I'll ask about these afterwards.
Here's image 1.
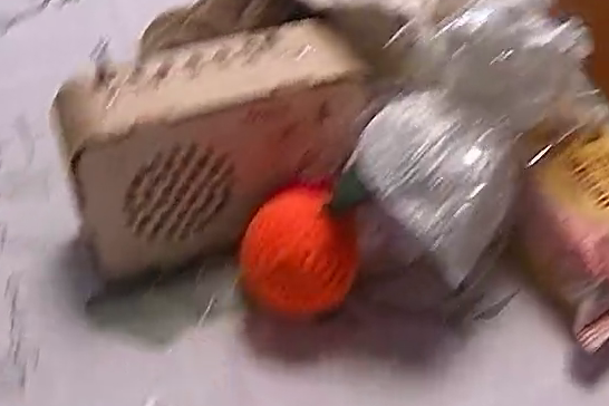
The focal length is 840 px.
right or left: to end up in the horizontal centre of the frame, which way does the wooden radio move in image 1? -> Right.
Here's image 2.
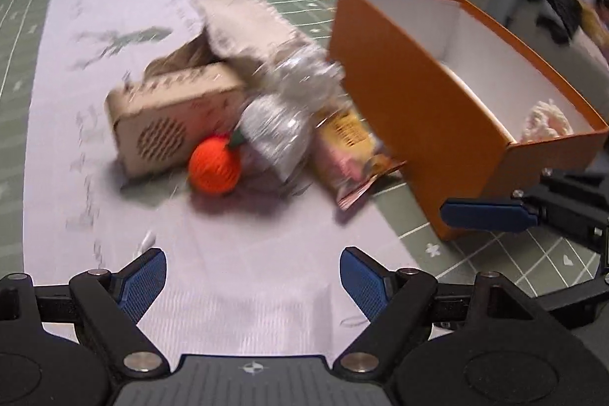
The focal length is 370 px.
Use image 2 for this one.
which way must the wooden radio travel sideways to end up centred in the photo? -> Right.
